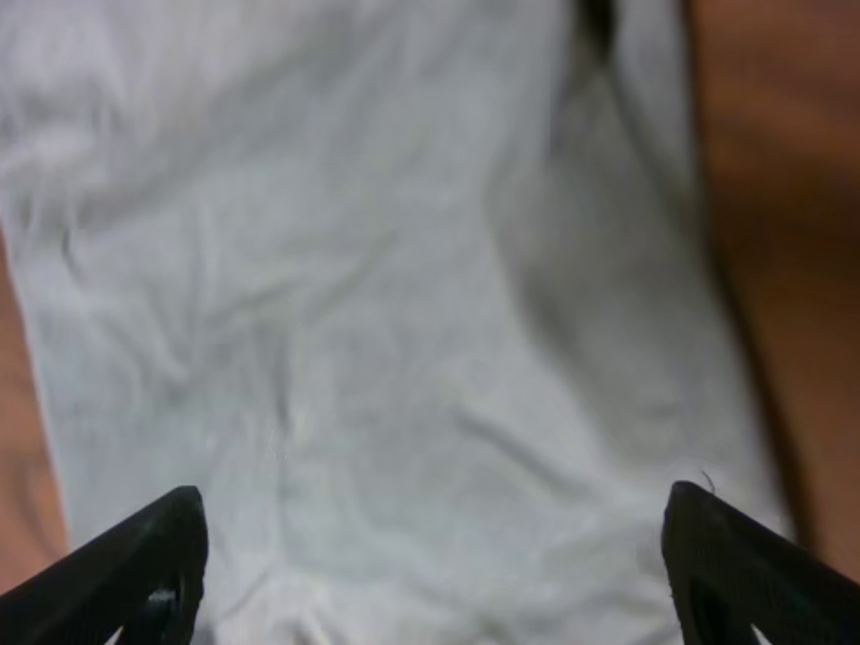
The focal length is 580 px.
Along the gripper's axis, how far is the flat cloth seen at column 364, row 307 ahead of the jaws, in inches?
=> 5.0 in.
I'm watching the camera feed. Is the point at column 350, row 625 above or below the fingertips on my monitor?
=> Below.
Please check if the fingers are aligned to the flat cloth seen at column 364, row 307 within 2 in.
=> Yes.
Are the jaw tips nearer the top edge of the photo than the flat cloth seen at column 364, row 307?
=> No.
